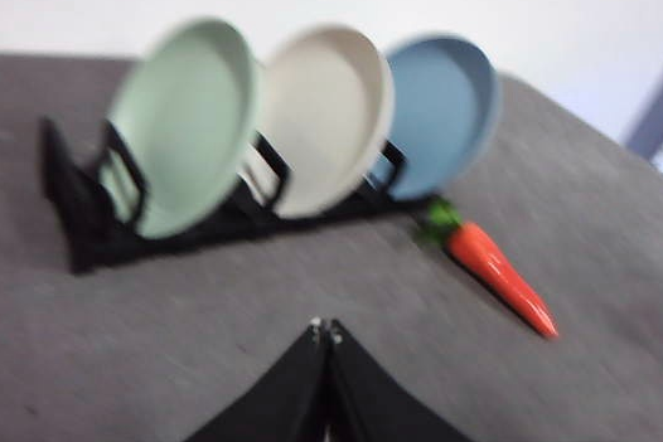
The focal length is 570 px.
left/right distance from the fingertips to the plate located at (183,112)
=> 128mm to the left
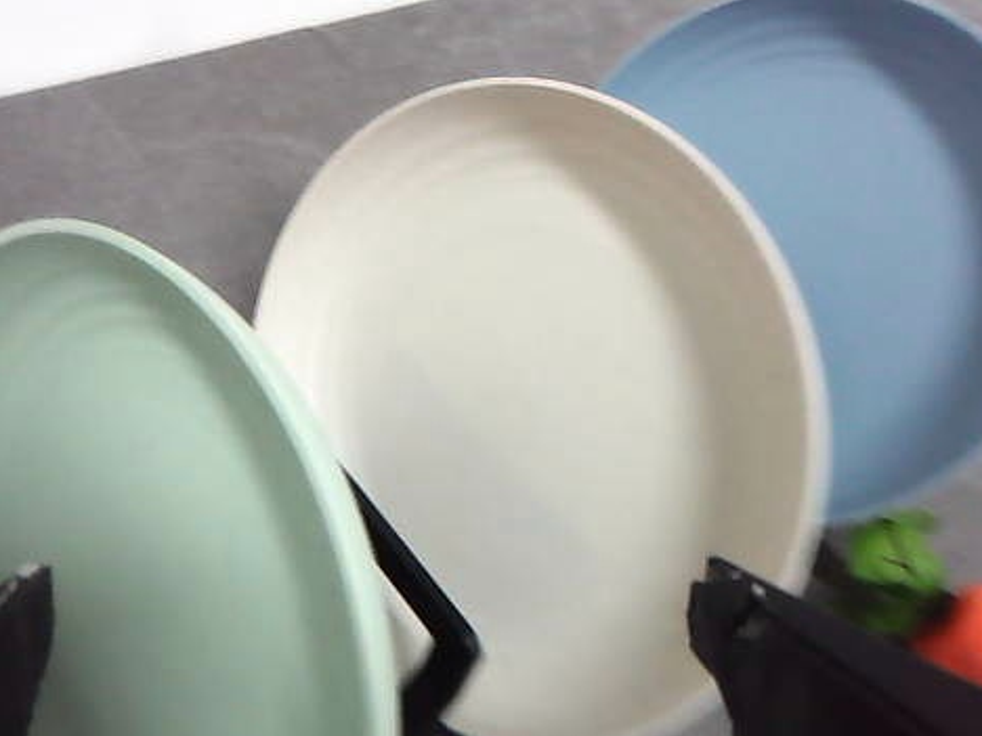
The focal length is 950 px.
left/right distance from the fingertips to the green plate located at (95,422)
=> 73mm to the left
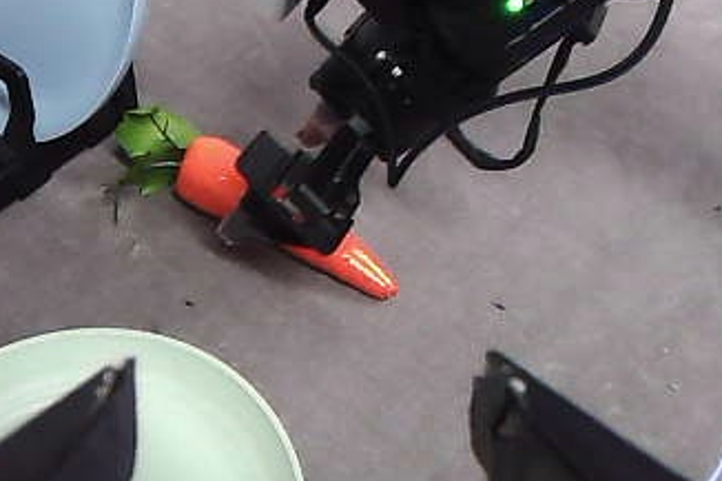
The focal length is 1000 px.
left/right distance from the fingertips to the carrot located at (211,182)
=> 54mm to the left
